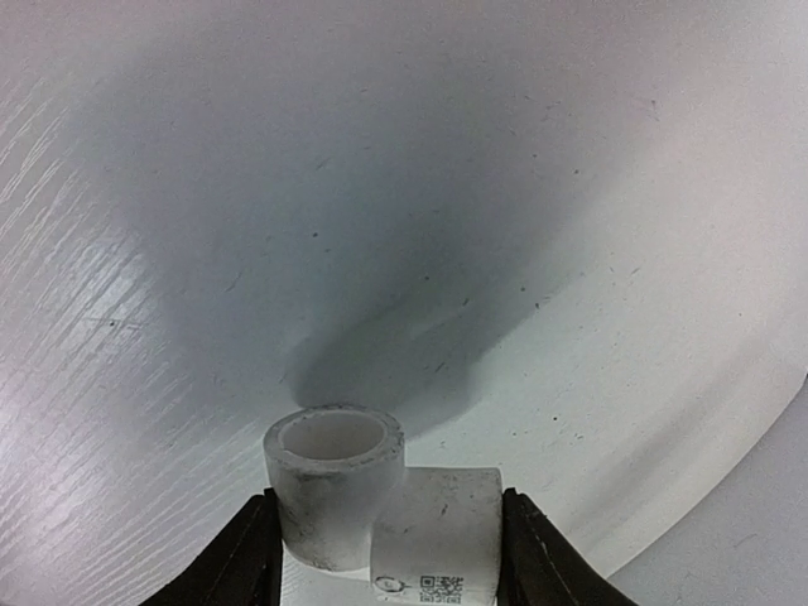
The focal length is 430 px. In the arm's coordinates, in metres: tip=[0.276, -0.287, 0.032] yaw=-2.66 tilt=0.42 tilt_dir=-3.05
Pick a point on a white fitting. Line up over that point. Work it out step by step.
White fitting: at (357, 510)
Spot straight below the gripper: (394, 513)
Offset right in the image ≈ -0.010 m
Offset up in the image ≈ 0.016 m
Image right, in the arm's axes = (cos(yaw), sin(yaw)) = (cos(-2.66), sin(-2.66)) = (-0.886, -0.463)
Image up, in the arm's axes = (-sin(yaw), cos(yaw)) = (0.463, -0.886)
Move = offset right × image right + offset up × image up = -0.010 × (-0.886, -0.463) + 0.016 × (0.463, -0.886) = (0.016, -0.010) m
Goal = tip + move = (0.276, -0.287) + (0.016, -0.010) = (0.292, -0.297) m
Distance to move = √(0.016² + (-0.010)²) = 0.019 m
Lined up to begin with (within 0.02 m)? 0.019 < 0.02, so yes
